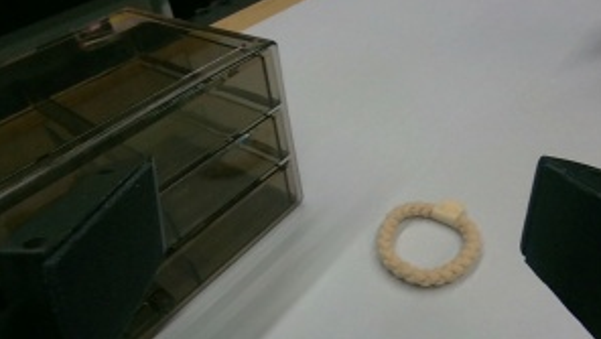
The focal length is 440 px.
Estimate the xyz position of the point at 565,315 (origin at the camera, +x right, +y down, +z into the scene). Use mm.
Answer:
(122, 67, 194)

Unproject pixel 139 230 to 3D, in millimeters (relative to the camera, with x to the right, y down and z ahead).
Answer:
(-32, 12, 88)

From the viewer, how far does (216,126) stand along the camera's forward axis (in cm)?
20.9

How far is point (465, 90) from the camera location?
35.7cm

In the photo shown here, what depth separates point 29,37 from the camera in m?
1.487

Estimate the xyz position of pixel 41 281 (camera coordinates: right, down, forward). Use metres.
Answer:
(-0.037, 0.016, 0.063)

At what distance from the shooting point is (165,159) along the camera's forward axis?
193mm

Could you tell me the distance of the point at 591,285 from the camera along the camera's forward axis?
77mm

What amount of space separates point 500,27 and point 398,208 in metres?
0.288

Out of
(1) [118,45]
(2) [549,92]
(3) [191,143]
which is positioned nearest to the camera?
(3) [191,143]

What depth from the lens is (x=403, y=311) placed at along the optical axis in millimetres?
208

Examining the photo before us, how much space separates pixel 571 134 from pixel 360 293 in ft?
0.629

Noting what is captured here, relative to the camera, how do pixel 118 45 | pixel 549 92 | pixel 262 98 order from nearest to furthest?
pixel 262 98, pixel 118 45, pixel 549 92

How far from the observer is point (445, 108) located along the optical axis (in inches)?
13.37

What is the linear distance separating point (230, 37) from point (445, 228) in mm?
155

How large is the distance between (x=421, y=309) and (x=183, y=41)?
0.192 m

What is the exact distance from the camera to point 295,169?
261 mm

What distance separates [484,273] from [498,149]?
0.108 m

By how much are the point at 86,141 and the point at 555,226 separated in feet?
0.507

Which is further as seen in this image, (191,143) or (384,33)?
(384,33)

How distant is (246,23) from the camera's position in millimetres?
563

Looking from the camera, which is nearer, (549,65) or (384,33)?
(549,65)
